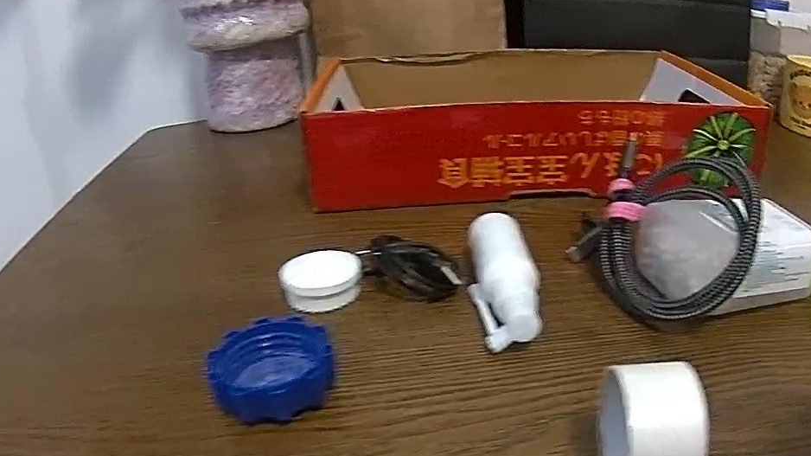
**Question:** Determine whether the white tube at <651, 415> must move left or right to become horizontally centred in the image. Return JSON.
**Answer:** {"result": "left"}

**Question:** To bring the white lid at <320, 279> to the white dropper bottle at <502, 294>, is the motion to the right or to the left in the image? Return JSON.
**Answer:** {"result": "right"}

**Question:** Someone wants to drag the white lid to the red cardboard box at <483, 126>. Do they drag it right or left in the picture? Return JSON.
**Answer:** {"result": "right"}

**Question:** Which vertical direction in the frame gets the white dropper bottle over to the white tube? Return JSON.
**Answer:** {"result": "down"}

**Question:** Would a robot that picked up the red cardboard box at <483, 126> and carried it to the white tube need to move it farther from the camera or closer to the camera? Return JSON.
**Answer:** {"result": "closer"}

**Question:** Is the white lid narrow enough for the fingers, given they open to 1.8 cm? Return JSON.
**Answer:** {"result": false}

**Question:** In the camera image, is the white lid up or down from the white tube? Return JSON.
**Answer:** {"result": "up"}

